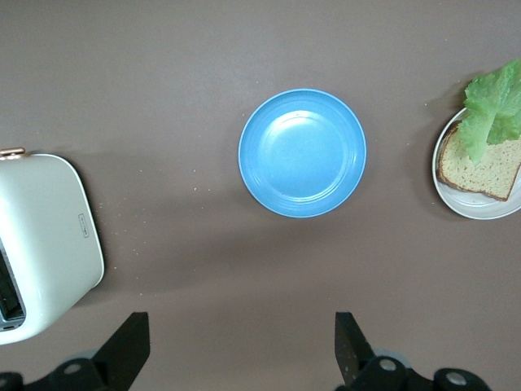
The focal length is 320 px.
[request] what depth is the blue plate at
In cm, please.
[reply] 50.3
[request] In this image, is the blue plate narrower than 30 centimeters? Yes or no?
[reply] yes
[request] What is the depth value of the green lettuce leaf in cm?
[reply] 46.4
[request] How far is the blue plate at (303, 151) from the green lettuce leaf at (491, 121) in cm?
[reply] 28.0
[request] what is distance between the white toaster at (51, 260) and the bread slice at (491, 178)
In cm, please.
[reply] 65.9
